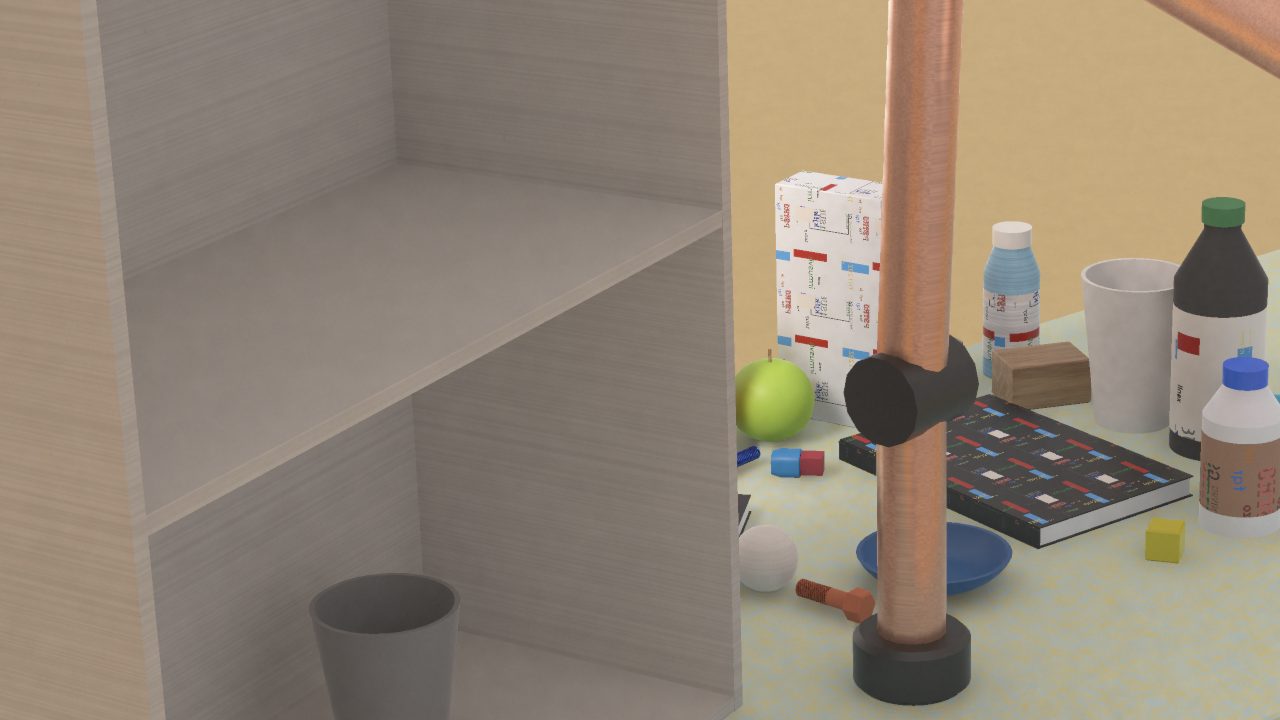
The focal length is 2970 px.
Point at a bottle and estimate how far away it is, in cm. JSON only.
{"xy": [1241, 454], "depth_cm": 196.4}
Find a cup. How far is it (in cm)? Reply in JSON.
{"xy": [1130, 342], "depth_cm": 213.8}
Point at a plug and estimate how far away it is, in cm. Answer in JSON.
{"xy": [797, 462], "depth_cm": 210.1}
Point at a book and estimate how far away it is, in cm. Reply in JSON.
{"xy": [1038, 474], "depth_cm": 206.1}
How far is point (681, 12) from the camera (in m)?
1.636
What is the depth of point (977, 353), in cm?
234.1
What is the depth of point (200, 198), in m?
1.623
